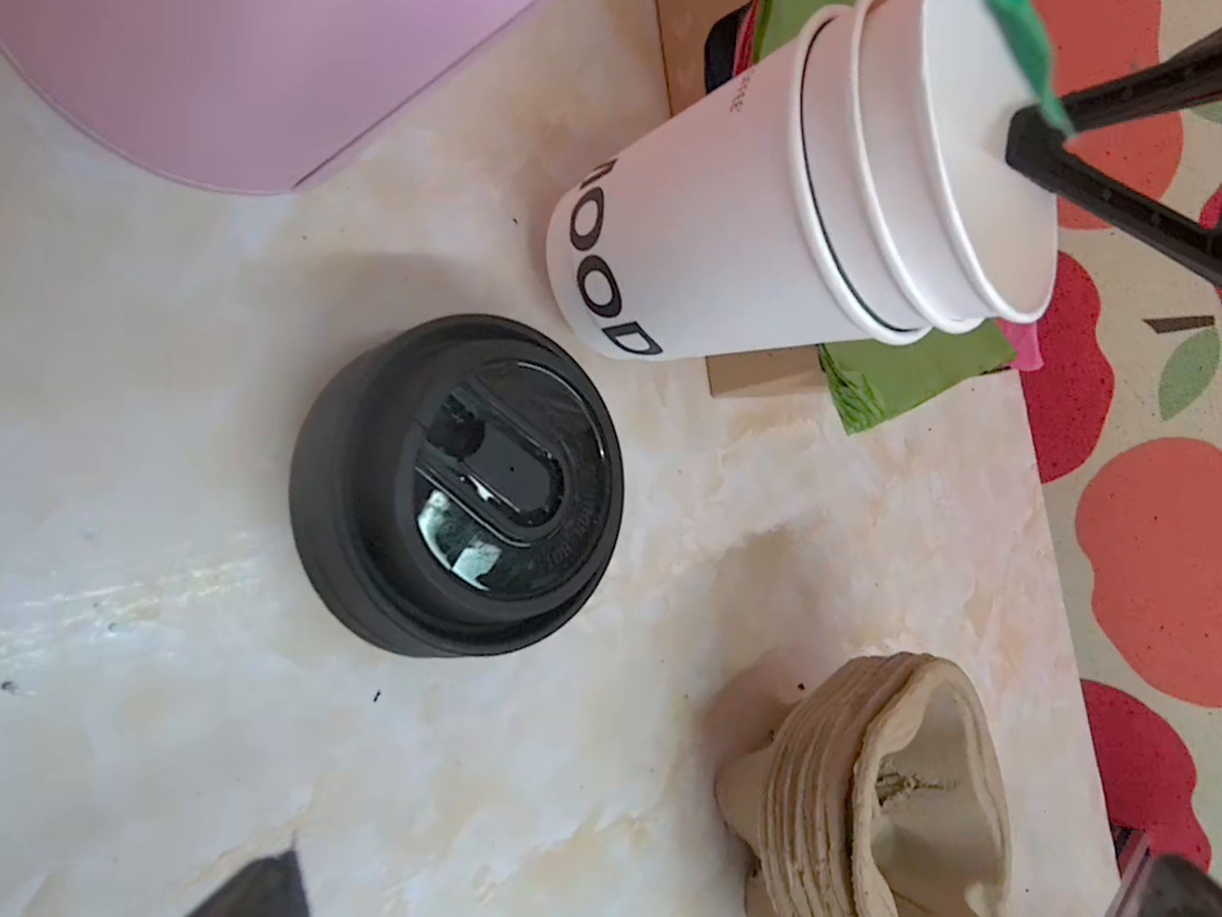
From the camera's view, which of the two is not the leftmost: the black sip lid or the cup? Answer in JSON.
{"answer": "the cup"}

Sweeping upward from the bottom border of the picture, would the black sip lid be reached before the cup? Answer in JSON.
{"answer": "yes"}

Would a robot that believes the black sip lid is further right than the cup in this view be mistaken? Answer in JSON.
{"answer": "yes"}

